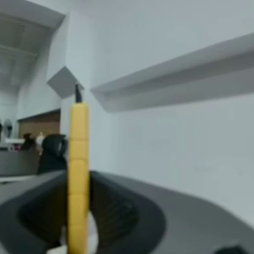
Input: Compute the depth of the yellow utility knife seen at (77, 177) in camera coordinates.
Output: 96mm
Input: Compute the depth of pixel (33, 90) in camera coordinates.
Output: 2271mm
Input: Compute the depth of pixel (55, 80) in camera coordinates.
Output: 854mm
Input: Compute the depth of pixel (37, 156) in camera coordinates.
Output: 1717mm
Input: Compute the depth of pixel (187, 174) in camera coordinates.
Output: 607mm
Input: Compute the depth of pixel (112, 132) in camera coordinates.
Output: 906mm
